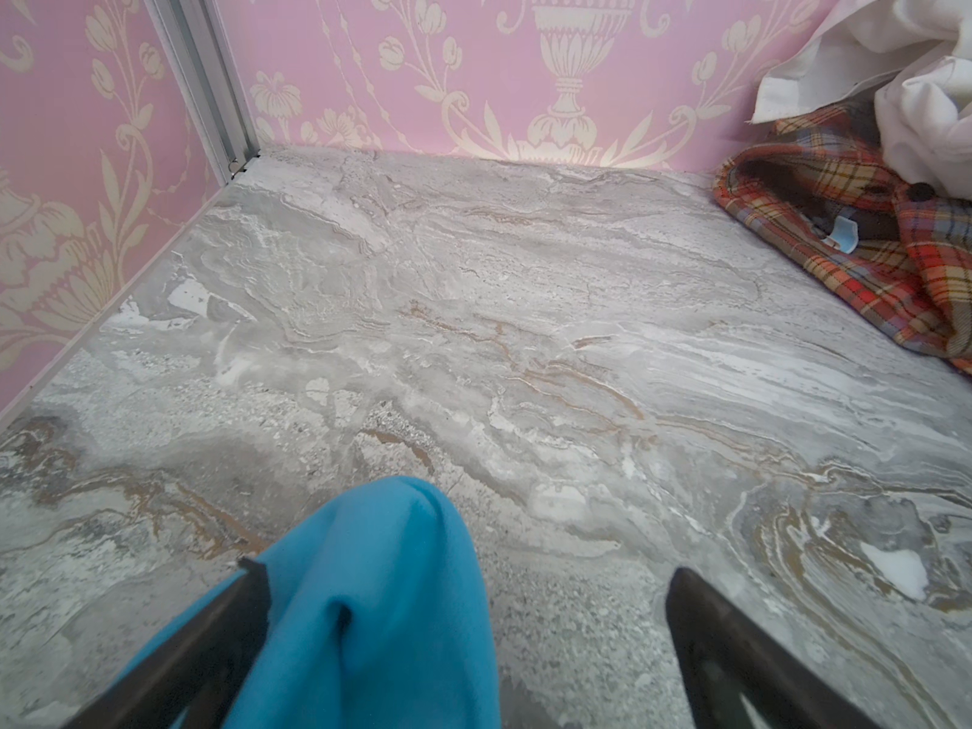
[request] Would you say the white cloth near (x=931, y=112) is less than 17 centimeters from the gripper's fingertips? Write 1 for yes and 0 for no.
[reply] 0
